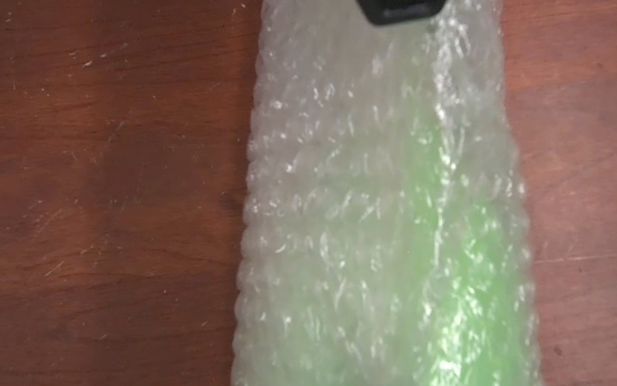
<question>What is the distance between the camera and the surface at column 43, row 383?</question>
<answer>About 20.7 cm from the camera.</answer>
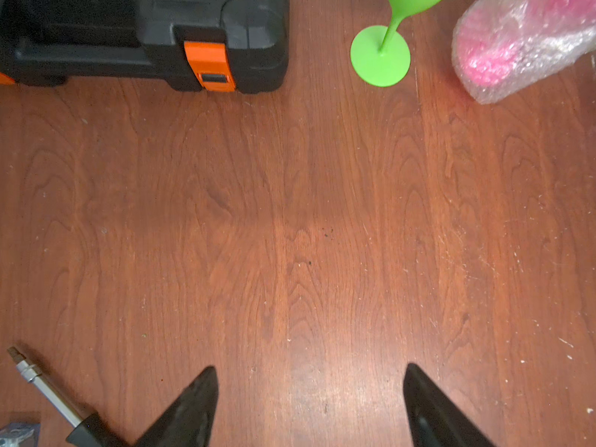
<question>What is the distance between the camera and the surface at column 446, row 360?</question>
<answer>About 25.7 cm from the camera.</answer>
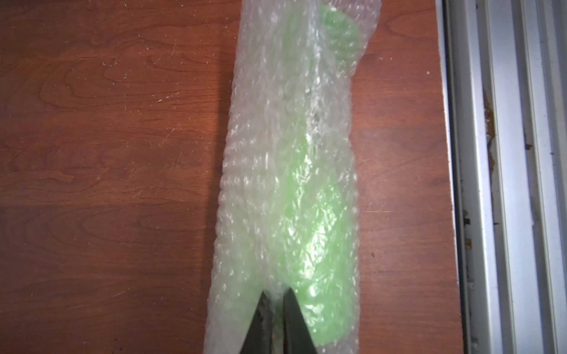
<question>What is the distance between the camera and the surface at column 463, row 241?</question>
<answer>About 17.9 cm from the camera.</answer>
